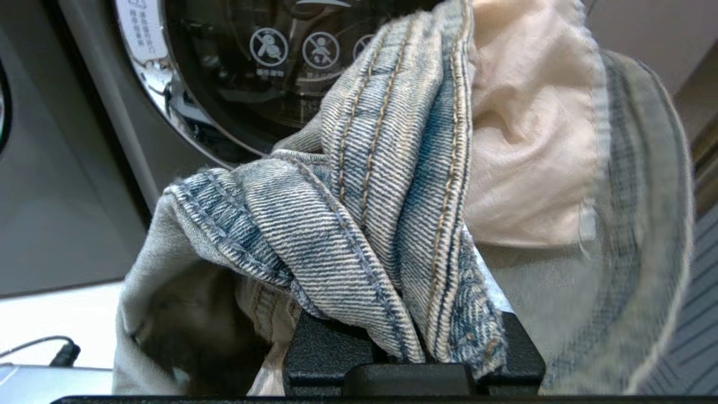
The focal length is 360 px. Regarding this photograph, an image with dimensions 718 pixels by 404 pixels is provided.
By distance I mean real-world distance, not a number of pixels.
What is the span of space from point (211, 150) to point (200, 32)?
0.618 feet

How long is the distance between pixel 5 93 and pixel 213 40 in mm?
315

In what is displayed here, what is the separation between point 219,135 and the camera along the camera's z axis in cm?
58.6

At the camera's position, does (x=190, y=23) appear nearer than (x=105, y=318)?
Yes

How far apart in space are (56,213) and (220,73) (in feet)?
1.458

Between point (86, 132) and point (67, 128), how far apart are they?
25 mm

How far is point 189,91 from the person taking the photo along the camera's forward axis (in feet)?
1.733

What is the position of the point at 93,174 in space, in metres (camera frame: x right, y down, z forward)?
(-0.479, -0.051, 0.642)

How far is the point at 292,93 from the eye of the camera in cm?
56.4

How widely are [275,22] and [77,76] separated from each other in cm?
32.5

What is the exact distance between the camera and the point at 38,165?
0.596 metres

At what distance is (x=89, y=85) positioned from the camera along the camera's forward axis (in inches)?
22.17

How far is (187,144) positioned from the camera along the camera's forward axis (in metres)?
0.597

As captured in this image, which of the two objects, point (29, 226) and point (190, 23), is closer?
point (190, 23)

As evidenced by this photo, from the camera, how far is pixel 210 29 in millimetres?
481

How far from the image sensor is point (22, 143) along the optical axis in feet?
1.855

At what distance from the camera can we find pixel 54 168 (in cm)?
60.9

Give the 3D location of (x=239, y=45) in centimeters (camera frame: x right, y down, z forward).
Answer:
(-16.9, -22.1, 50.3)

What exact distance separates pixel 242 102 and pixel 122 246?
1.520ft

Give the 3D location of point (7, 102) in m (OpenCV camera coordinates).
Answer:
(-0.514, -0.145, 0.520)
